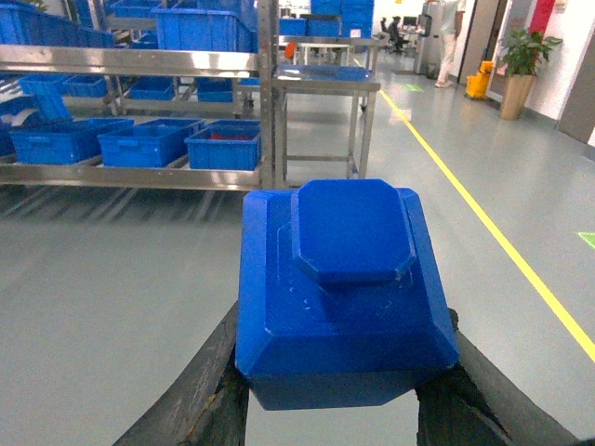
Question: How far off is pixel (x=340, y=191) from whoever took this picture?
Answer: Depth: 7.3 cm.

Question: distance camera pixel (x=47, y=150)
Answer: That's 196.9 cm.

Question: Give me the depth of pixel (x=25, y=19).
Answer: 159.3 cm from the camera.

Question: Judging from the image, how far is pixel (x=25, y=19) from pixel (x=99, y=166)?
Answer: Somewhere around 66.4 cm.

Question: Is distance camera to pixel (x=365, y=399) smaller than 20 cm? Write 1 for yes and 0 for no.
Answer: 1

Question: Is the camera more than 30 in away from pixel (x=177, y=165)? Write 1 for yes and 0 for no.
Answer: 1

